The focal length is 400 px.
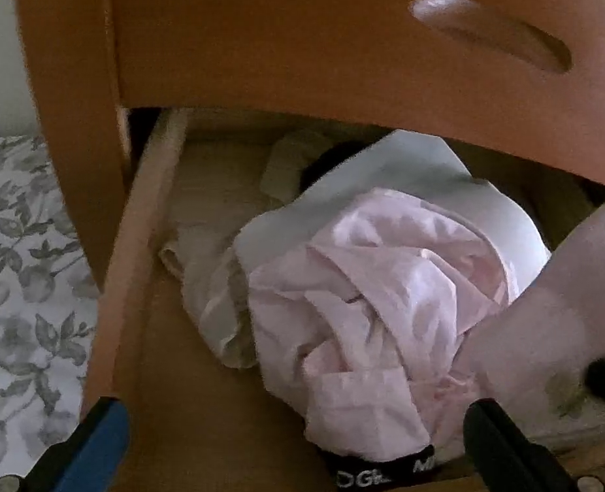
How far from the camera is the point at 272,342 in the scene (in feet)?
0.573

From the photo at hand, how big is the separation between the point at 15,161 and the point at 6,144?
0.066 meters

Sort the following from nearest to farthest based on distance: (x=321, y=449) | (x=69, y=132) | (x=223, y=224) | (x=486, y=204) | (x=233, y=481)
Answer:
(x=321, y=449) → (x=233, y=481) → (x=69, y=132) → (x=486, y=204) → (x=223, y=224)

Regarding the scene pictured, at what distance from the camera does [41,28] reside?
0.136 m

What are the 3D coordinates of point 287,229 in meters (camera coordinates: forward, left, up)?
(0.227, 0.008, 0.010)

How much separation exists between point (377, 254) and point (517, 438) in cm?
10.6

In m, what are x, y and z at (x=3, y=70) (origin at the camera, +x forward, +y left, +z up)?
(0.471, 0.479, 0.303)

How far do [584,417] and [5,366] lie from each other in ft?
1.598

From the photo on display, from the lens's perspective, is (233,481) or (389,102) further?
(389,102)

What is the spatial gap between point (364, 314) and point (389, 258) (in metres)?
0.029

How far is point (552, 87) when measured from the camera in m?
0.184

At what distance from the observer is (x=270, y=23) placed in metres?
0.162

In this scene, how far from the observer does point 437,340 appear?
15.9 centimetres

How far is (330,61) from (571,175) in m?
0.270

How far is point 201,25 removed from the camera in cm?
16.0

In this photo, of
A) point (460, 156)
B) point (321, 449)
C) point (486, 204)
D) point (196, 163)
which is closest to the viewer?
point (321, 449)

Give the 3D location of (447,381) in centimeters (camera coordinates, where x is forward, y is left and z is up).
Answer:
(15.9, -6.4, -5.8)

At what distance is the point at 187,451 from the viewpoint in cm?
16.9

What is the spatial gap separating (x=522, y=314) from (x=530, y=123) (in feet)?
0.415

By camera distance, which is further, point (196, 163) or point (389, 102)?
point (196, 163)

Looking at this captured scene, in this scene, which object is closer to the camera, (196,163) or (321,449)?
(321,449)

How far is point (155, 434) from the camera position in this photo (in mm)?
172

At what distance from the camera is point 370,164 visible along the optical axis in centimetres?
26.8
